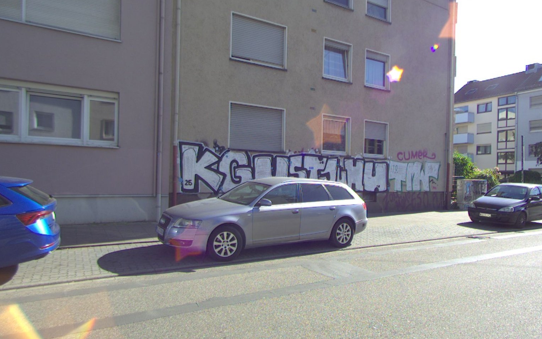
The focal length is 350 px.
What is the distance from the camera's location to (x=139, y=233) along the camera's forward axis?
8.03 m

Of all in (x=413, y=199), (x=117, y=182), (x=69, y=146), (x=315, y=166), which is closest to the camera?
(x=69, y=146)

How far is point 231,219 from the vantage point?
640 cm

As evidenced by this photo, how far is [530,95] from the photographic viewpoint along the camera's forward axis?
1684 inches

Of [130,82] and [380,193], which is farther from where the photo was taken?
[380,193]

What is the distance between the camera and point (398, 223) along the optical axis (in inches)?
439

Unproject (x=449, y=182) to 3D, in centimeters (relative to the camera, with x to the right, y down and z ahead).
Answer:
(1008, 69, 1966)

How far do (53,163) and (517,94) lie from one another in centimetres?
5121

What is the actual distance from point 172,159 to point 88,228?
9.35 feet

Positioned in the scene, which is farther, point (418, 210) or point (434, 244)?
point (418, 210)

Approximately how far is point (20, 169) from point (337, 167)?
9871 millimetres

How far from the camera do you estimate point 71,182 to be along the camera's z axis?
899cm

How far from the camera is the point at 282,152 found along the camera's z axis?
12194 mm

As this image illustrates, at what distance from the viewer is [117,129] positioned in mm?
9518

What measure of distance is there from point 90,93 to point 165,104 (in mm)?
1913

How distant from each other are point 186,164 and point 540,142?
37946 mm

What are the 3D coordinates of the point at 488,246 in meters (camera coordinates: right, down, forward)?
(4.89, 1.67, 7.81)

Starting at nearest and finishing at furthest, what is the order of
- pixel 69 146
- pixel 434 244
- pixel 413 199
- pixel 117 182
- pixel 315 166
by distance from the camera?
pixel 434 244 → pixel 69 146 → pixel 117 182 → pixel 315 166 → pixel 413 199

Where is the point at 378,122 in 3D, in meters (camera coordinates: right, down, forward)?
(4.47, -1.89, 14.66)

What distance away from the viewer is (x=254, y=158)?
11.6m

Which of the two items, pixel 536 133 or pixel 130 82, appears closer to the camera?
pixel 130 82

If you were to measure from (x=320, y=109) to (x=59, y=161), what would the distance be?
8.44 m

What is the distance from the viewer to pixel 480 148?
48.1 meters
